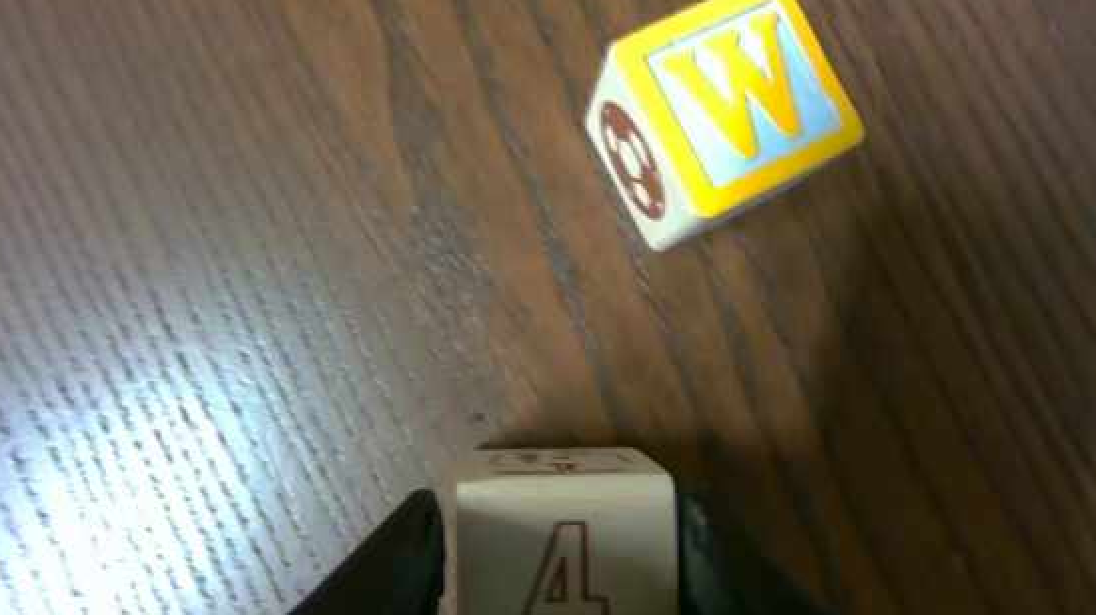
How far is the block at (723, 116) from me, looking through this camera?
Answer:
About 9.4 cm.
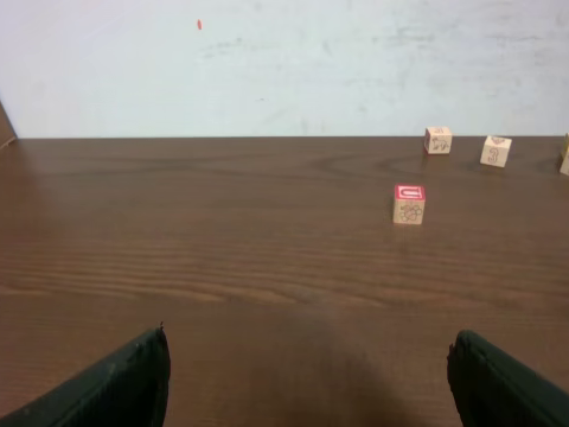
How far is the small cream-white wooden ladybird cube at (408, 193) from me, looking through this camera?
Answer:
About 39.6 cm.
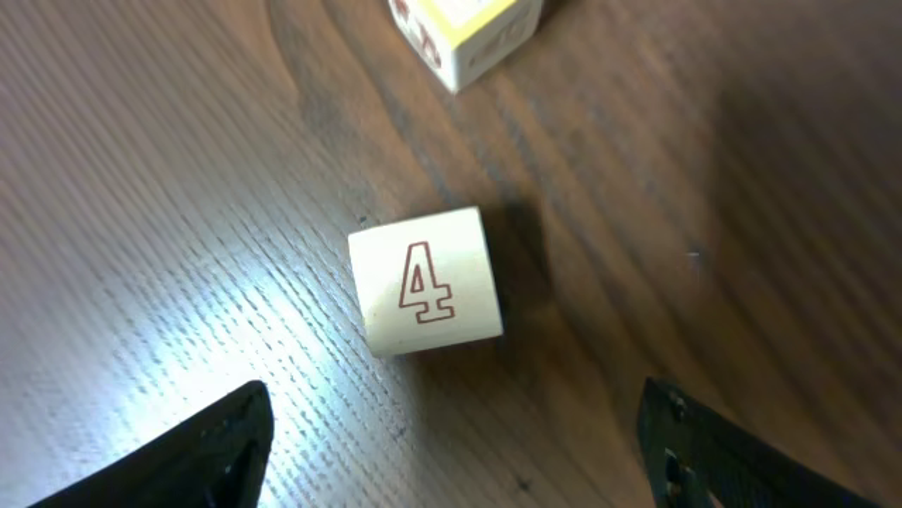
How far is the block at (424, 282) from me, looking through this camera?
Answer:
About 10.1 cm.
